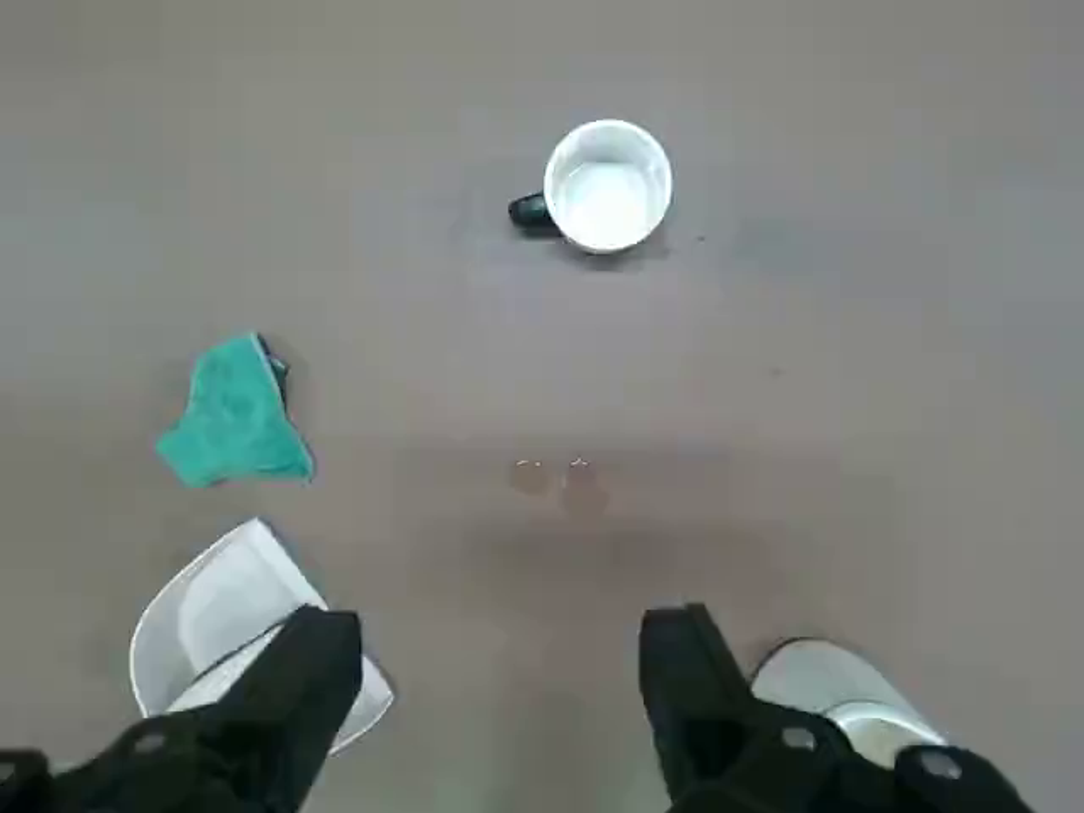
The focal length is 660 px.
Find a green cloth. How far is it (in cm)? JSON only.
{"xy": [234, 431], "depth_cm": 57.3}
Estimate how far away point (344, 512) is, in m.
0.621
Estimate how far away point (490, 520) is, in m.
0.619
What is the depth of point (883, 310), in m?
0.584
